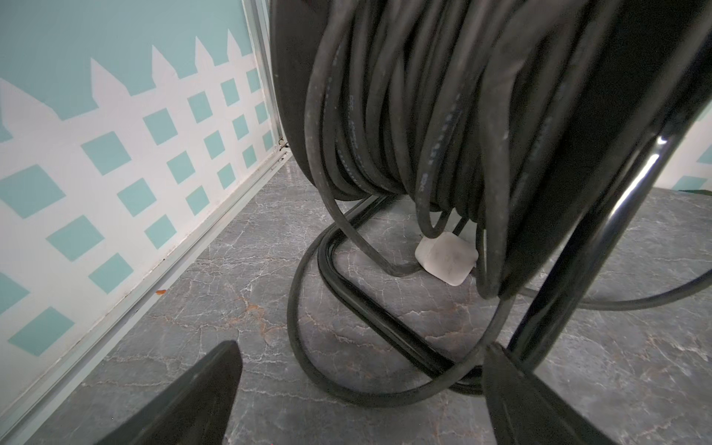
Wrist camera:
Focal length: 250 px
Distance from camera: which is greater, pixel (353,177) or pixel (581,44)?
pixel (353,177)
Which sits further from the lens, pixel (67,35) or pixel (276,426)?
pixel (67,35)
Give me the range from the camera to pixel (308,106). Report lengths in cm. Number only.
11
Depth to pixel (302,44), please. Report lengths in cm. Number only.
11
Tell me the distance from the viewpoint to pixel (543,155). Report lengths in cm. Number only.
8
